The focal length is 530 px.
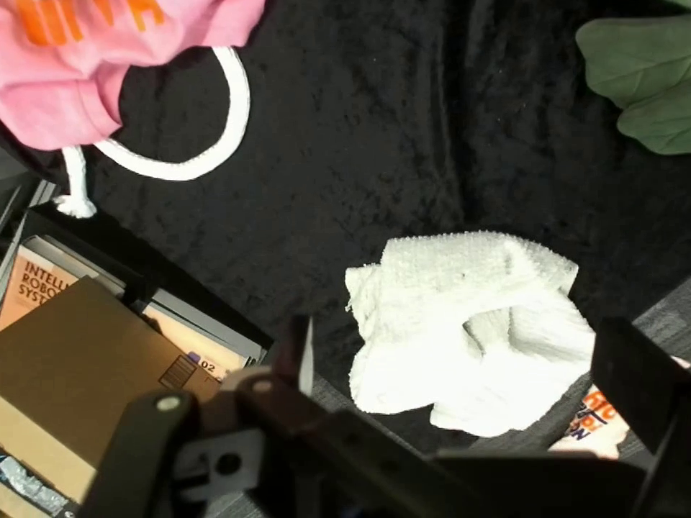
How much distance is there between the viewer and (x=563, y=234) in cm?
37.4

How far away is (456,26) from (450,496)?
326mm

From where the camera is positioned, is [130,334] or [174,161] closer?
[174,161]

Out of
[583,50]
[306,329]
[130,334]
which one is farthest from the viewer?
[130,334]

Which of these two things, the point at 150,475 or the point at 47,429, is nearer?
the point at 150,475

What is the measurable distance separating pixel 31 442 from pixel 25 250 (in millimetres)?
370

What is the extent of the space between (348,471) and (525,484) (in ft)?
0.100

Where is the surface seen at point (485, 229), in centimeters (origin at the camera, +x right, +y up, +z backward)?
(10.2, 2.1, -38.4)

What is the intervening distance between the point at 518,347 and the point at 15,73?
400 millimetres

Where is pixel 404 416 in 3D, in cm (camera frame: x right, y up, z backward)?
(5.3, -14.2, -47.1)

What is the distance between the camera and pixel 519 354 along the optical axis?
383 mm

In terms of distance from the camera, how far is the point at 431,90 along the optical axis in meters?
0.356

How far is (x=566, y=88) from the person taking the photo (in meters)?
0.338

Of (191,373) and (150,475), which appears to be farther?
(191,373)

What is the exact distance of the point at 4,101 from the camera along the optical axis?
0.371 m

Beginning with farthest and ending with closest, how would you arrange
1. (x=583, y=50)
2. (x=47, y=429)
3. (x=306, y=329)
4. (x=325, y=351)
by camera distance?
(x=47, y=429)
(x=325, y=351)
(x=583, y=50)
(x=306, y=329)

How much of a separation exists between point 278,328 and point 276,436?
361mm

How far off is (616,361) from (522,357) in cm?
24.9

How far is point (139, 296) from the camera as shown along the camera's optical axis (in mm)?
938

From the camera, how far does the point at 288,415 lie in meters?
0.104

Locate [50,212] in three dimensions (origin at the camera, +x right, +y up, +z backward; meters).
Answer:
(-0.533, 0.084, -0.967)

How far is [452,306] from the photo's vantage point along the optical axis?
1.189 ft

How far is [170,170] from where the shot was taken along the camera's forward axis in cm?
40.8
